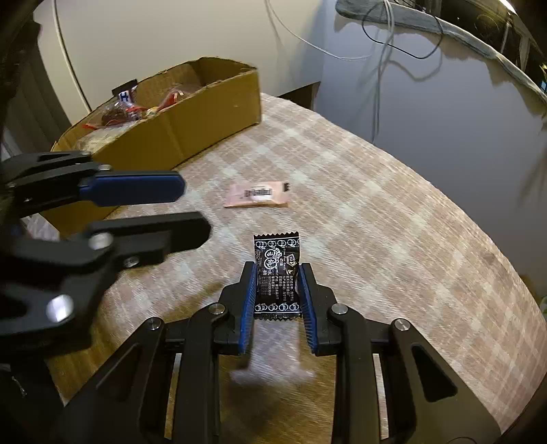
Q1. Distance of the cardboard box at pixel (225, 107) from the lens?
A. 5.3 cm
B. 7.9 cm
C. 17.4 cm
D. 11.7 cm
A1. C. 17.4 cm

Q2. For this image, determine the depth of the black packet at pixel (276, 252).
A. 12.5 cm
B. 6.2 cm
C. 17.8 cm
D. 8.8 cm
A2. A. 12.5 cm

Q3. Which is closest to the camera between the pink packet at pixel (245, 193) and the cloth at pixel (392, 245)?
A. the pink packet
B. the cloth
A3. B. the cloth

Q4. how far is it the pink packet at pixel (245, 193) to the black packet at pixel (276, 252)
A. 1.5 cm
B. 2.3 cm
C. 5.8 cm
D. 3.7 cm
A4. C. 5.8 cm

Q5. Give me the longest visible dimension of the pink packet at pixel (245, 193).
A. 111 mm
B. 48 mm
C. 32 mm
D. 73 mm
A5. B. 48 mm

